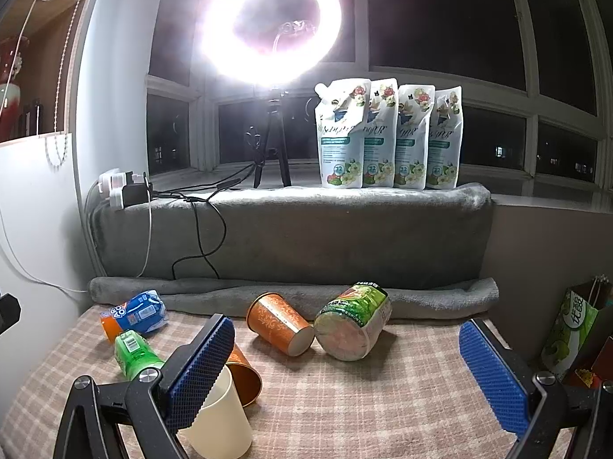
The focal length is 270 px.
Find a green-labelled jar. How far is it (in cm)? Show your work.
Position in the image: (353, 326)
Edges: (331, 300), (377, 340)
Size in the image = sqrt((377 - 331)**2 + (340 - 300)**2) = 61 px
True size ~ 7.8 cm
Distance = focal length * true size / size in the image = 270 * 7.8 / 61 = 34.5 cm
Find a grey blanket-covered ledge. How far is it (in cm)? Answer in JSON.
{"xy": [298, 226], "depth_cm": 42.9}
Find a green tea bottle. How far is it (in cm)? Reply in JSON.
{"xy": [136, 355], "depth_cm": 24.2}
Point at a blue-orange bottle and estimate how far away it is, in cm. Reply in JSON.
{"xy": [135, 310], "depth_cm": 33.0}
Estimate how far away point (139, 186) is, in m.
0.419
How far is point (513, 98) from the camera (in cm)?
101.3
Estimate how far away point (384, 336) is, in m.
0.396
